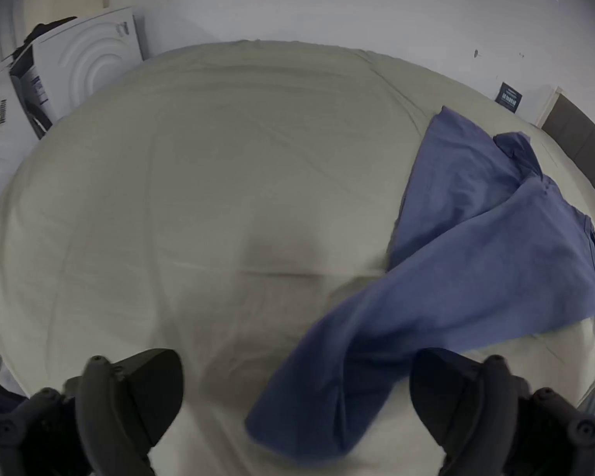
Between point column 111, row 295 and point column 394, row 136, the one that lies farther from the camera is point column 394, row 136.
Judging by eye, point column 214, row 432 is nine centimetres from the camera.
The estimated distance from point column 209, row 428 to point column 124, row 220 is seventeen centimetres.
In the comparison between point column 124, row 220 and point column 449, row 152, the closer to the camera is point column 124, row 220.
The range from the camera to point column 209, row 428 is nine centimetres.
In camera coordinates, point column 128, row 99 has a depth of thirty centimetres.
